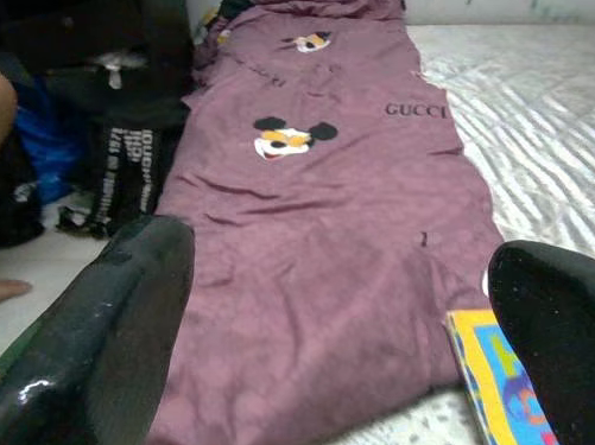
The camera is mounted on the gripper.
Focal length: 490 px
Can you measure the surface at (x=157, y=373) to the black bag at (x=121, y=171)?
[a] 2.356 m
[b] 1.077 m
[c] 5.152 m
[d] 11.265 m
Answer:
b
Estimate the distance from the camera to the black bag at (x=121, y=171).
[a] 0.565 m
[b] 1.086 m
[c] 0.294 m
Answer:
b
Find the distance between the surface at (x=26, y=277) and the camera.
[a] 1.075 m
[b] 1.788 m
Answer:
a
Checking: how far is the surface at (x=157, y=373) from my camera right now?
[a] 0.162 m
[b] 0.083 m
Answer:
b
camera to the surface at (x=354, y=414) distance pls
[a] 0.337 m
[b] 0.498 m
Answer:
a
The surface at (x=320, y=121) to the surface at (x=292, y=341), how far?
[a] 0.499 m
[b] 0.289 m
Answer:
a
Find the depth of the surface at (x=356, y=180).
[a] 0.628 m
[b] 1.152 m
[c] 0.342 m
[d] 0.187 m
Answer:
a
